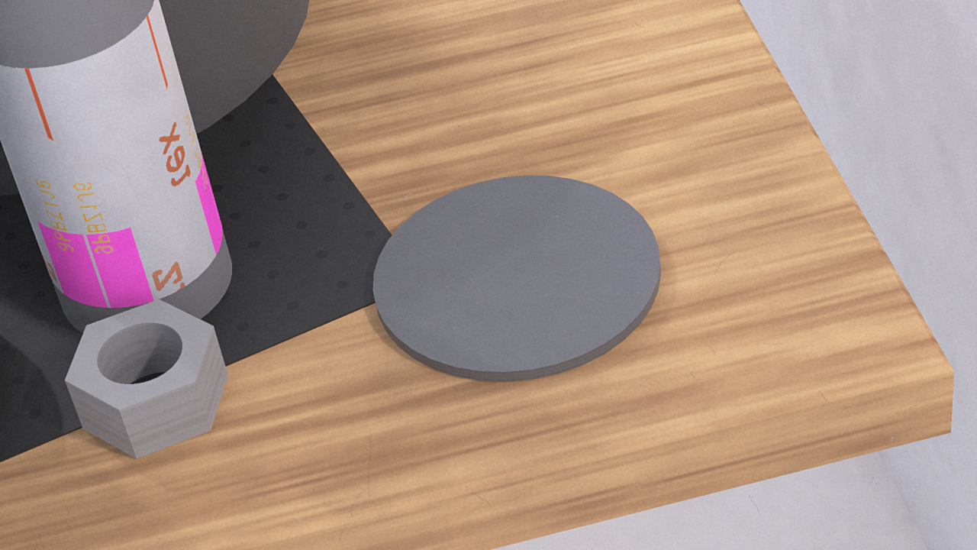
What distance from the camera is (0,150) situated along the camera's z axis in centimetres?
64.7

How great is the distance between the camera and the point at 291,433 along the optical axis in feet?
1.855

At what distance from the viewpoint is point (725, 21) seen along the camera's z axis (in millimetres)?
686

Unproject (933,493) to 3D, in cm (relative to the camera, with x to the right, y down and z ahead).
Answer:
(32.8, 16.1, 146.4)

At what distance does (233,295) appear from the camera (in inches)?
24.05

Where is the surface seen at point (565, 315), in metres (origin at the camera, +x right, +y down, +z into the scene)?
(0.023, 0.012, 0.581)

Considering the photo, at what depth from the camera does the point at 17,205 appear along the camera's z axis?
0.656 m

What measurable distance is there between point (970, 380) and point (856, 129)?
0.219 metres

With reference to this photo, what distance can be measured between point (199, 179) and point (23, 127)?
59 mm

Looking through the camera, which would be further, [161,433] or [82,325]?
[82,325]

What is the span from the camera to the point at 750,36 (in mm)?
677

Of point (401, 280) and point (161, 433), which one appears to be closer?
point (161, 433)

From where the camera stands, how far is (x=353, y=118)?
2.200 feet

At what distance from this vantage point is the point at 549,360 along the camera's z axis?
568 millimetres

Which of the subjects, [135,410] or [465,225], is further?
[465,225]

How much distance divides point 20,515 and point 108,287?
2.86 inches

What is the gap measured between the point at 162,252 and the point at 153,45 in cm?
6.6
